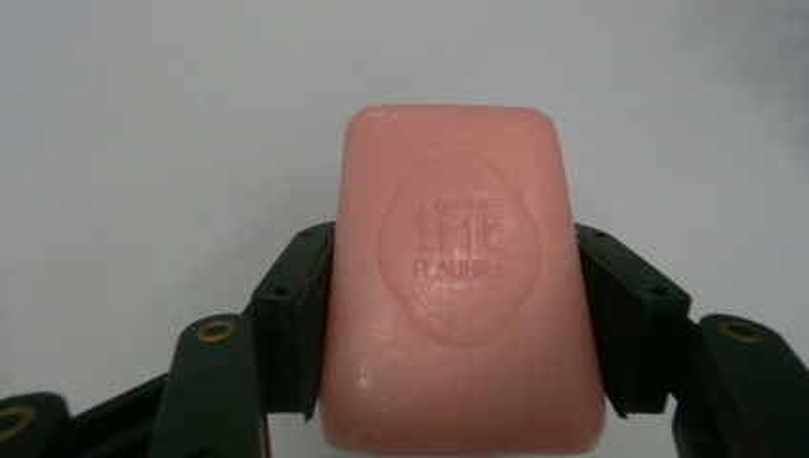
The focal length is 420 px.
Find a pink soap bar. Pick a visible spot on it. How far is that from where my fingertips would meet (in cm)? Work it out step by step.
Where the fingertips would meet: at (440, 256), depth ≈ 11.4 cm
Pink soap bar: at (462, 363), depth ≈ 6.9 cm
Forward = object depth − fingertip depth = 6.9 − 11.4 = -4.5 cm
Right of the fingertips ≈ 0.0 cm
Down from the fingertips ≈ 1.5 cm
Distance = √(forward² + right² + down²) = √((-4.5)² + 0.0² + 1.5²) = 4.7 cm
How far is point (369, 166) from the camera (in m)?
0.082
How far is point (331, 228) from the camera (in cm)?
9.2
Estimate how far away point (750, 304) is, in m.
0.152
